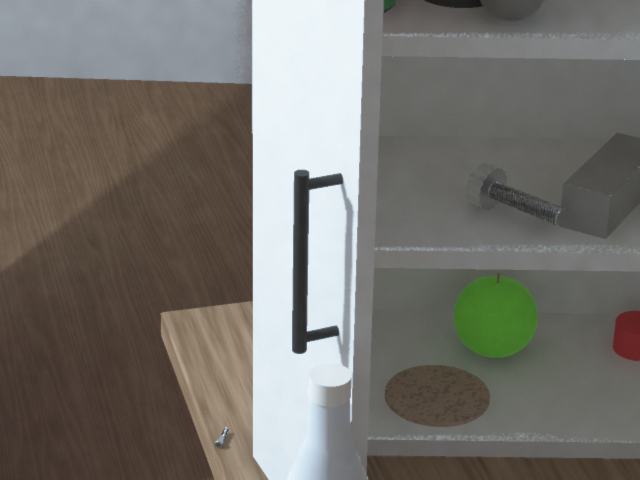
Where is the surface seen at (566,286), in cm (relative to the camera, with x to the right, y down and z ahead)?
(23.8, 4.5, 175.2)

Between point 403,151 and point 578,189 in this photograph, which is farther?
point 403,151

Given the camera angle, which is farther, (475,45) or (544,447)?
(544,447)

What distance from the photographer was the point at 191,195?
12.531 feet

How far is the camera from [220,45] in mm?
4286

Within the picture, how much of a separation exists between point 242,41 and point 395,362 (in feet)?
8.766

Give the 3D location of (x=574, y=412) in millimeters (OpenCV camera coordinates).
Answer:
(227, 154, 1616)

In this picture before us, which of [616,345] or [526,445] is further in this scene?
[616,345]

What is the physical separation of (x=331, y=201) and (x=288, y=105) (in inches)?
3.59

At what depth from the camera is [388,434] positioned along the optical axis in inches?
62.27

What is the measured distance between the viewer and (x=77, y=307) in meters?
3.412

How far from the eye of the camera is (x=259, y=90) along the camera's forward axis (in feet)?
4.567

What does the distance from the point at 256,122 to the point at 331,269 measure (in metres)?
0.158

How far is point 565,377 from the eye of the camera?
1.666m

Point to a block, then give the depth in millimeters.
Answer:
(604,188), 1498 millimeters

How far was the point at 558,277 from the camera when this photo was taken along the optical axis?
68.79 inches

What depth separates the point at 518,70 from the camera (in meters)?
1.643

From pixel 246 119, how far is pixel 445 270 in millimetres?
2447
